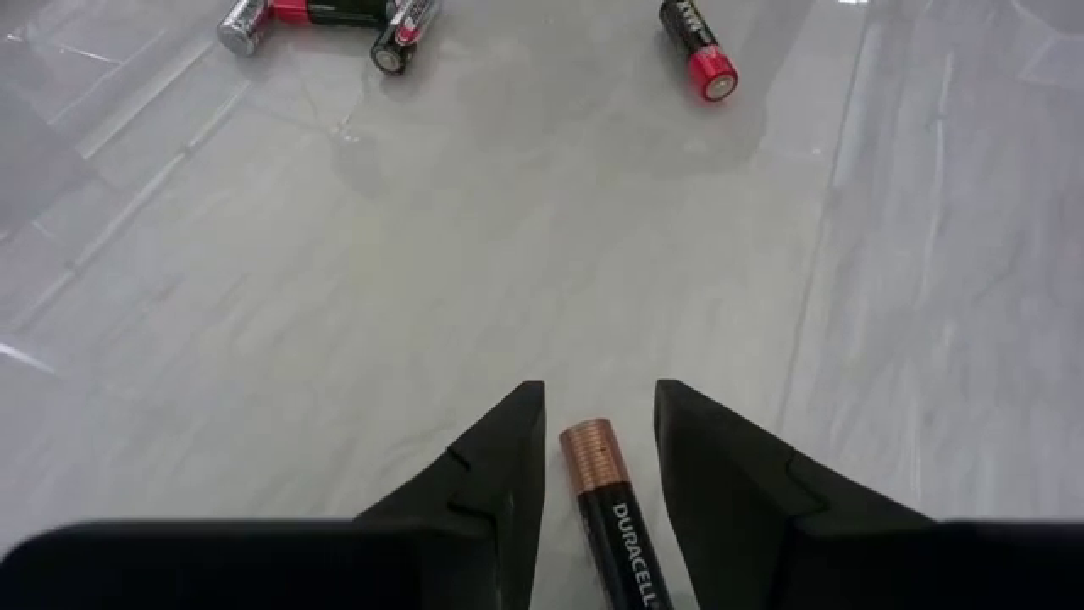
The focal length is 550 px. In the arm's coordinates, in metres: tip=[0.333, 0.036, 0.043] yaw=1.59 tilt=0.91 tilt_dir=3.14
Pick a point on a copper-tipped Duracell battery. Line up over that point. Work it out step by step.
Copper-tipped Duracell battery: at (597, 493)
Spot straight below the gripper: (584, 451)
Error right in the image: about 0.003 m
Error up in the image: about -0.010 m
Image right, in the arm's axes = (cos(yaw), sin(yaw)) = (cos(1.59), sin(1.59)) = (-0.019, 1.000)
Image up, in the arm's axes = (-sin(yaw), cos(yaw)) = (-1.000, -0.019)
Move = error right * image right + error up * image up = 0.003 * (-0.019, 1.000) + (-0.010) * (-1.000, -0.019) = (0.010, 0.003) m
Goal = tip + move = (0.333, 0.036) + (0.010, 0.003) = (0.343, 0.039) m
Length of the move = sqrt(0.010^2 + 0.003^2) = 0.010 m
Lined up to begin with (within 0.02 m)? 0.010 < 0.02, so yes
